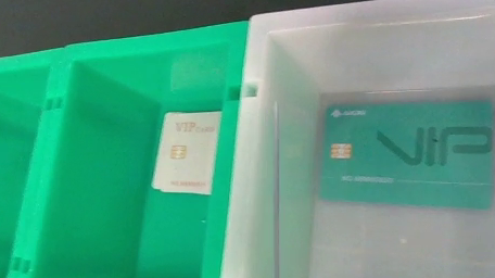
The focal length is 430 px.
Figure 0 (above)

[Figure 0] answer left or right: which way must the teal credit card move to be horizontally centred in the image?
left
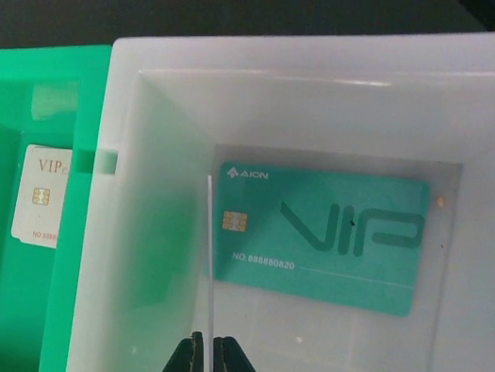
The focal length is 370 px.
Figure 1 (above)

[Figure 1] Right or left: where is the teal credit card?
right
